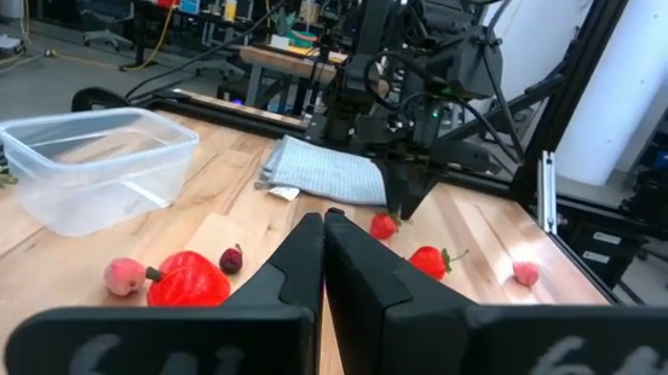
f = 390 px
Moving leftward in the image from the small red fruit near (230, 260), is the gripper heading toward or away from the strawberry near (432, 260)?
=> away from
Would the small red fruit near (230, 260) appear on the right or left if this photo were shown unmirrored?
=> left
